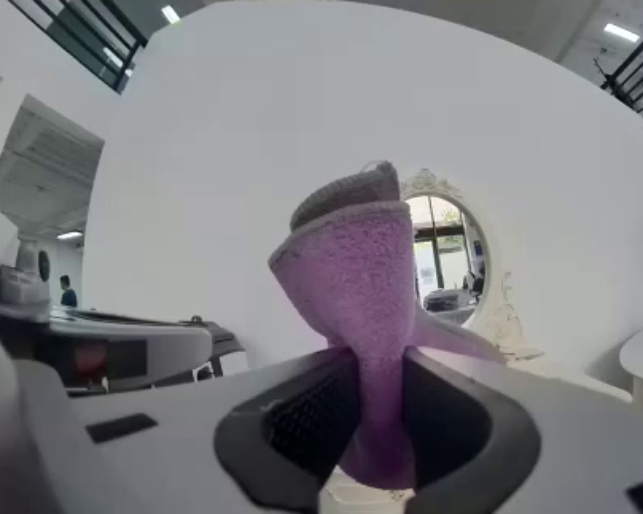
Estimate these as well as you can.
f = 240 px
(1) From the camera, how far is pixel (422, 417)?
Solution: The camera is 9 cm from pixel (422, 417).
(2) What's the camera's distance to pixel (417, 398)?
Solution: Its depth is about 9 cm.
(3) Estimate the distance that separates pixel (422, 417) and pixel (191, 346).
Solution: 15 cm or so.
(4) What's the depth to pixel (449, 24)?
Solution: Estimated at 90 cm.
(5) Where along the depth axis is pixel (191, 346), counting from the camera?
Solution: The camera is 17 cm from pixel (191, 346).
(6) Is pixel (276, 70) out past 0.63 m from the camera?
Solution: yep
